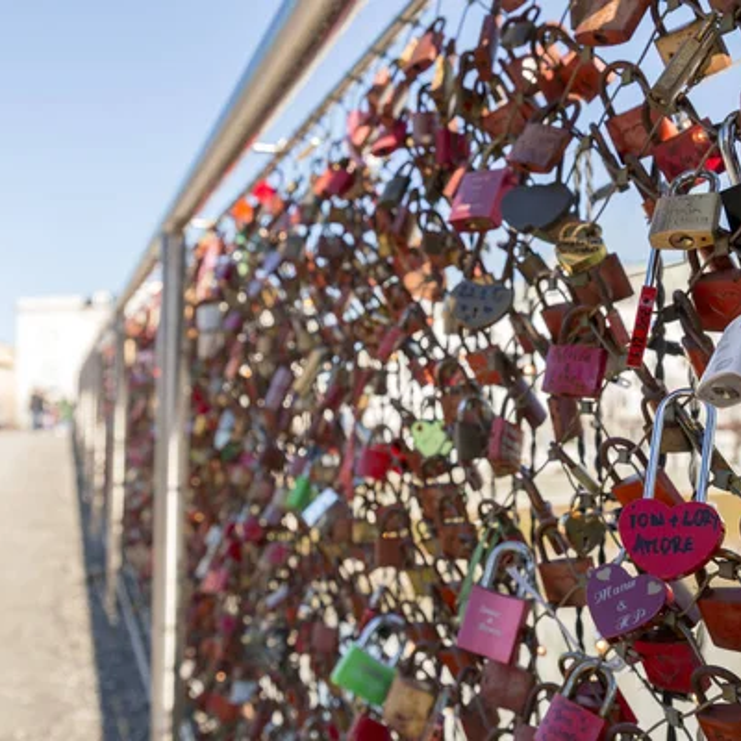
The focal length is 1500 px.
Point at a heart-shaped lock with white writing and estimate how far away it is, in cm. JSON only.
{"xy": [678, 523], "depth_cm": 64.2}
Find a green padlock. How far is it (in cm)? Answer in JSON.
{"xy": [369, 664], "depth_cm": 101.1}
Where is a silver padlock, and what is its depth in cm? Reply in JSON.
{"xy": [738, 362], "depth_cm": 59.4}
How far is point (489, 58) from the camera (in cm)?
88.2
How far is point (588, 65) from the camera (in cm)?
77.4
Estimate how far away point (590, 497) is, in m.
0.783
